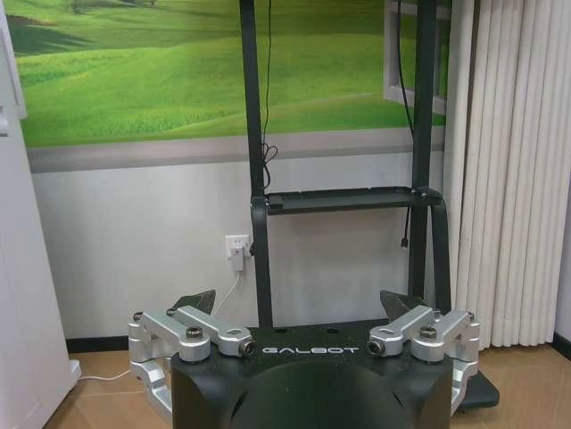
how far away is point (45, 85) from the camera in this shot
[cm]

108.4 cm

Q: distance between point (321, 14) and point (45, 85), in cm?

88.7 cm

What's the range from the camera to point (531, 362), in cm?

115.1 cm

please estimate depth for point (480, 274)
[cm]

112.2 cm

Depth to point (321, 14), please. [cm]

106.3 cm

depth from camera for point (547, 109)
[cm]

101.4 cm

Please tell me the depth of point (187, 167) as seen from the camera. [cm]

116.2 cm

